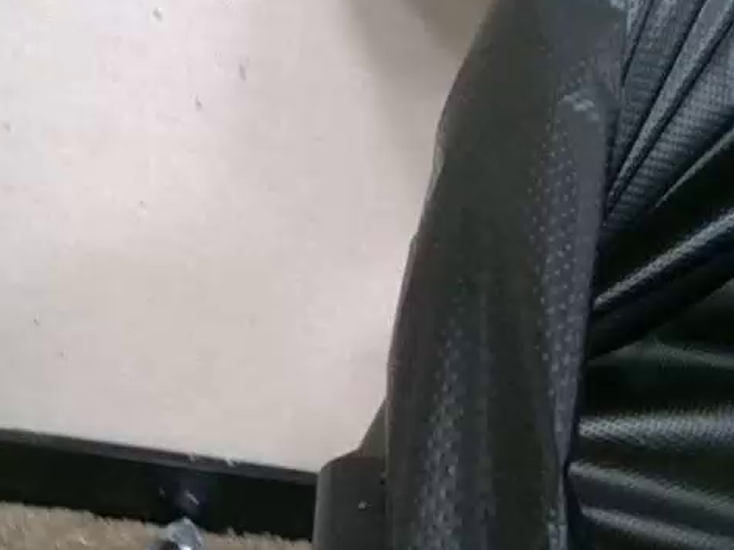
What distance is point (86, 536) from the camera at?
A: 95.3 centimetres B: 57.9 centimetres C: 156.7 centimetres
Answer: B
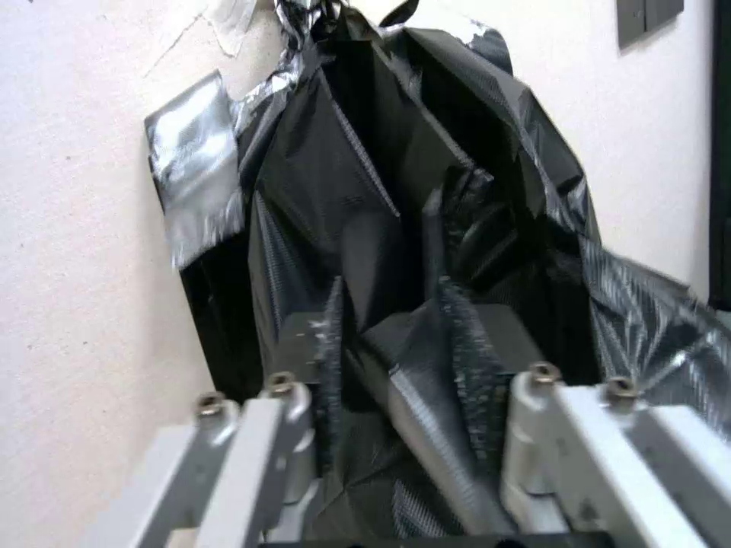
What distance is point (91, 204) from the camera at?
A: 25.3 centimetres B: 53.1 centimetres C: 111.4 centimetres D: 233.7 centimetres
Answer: A
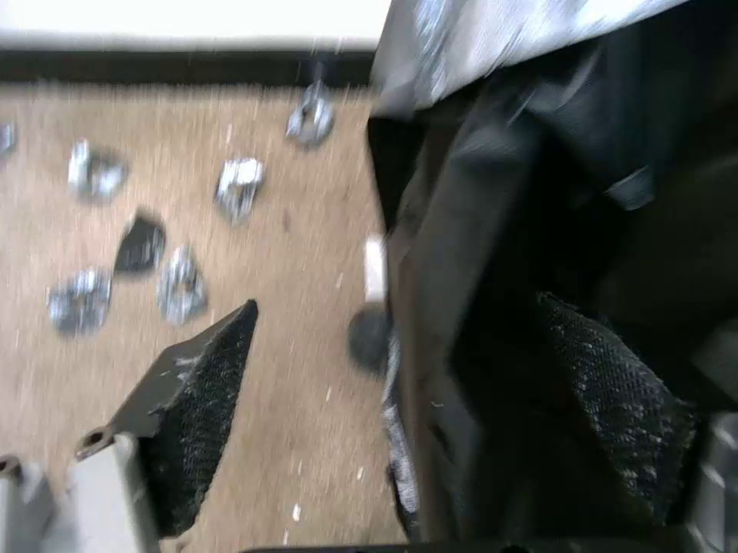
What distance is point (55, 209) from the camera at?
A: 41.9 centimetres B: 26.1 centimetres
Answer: A
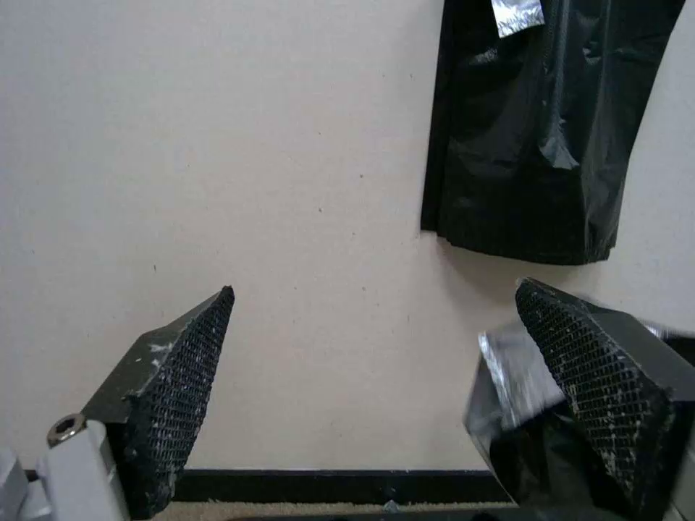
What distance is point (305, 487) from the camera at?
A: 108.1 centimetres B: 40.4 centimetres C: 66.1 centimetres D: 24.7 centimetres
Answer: C
